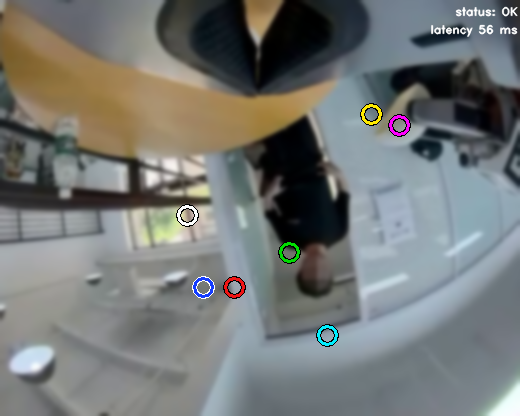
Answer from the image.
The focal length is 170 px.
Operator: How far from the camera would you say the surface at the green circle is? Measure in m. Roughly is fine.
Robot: 4.0 m
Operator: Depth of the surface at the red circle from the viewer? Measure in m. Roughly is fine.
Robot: 1.5 m
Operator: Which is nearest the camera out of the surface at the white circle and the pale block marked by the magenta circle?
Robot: the pale block marked by the magenta circle
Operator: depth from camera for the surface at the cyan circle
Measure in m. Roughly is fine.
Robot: 1.4 m
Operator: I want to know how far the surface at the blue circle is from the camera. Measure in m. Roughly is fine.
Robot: 4.4 m
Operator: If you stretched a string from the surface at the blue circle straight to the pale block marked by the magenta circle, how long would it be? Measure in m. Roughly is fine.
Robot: 5.1 m
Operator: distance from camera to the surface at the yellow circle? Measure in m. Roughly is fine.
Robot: 1.2 m
